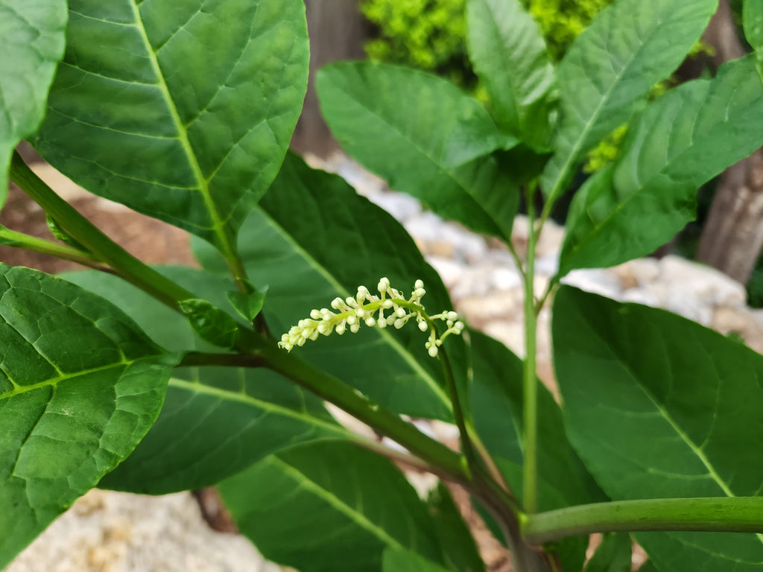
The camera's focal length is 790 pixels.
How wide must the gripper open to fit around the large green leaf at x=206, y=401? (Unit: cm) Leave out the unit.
8.5

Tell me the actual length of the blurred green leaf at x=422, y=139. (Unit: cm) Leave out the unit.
11.1

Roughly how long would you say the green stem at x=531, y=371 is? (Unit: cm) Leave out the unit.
14.1

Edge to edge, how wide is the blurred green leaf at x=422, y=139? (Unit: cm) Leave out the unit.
5.5

